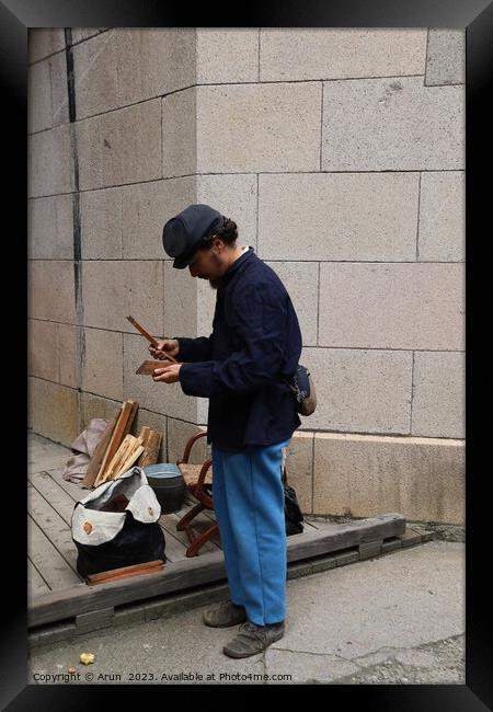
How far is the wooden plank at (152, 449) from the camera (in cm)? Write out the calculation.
Endpoints: (148, 428), (143, 467)
Real size ≈ 32.4 cm
Apparent size = √((148 - 143)² + (467 - 428)²) = 39 px
Focal length ≈ 680 px
Depth = focal length × real size / apparent size = 680 × 32.4 / 39 = 564.9 cm
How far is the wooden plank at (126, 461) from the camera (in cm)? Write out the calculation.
Endpoints: (141, 444), (114, 479)
Real size ≈ 35.2 cm
Apparent size = √((141 - 114)² + (479 - 444)²) = 44 px
Depth = focal length × real size / apparent size = 680 × 35.2 / 44 = 544.0 cm
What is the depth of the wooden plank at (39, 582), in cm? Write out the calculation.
Endpoints: (27, 559), (44, 593)
Real size ≈ 21.7 cm
Apparent size = √((44 - 27)² + (593 - 559)²) = 38 px
Depth = focal length × real size / apparent size = 680 × 21.7 / 38 = 388.3 cm
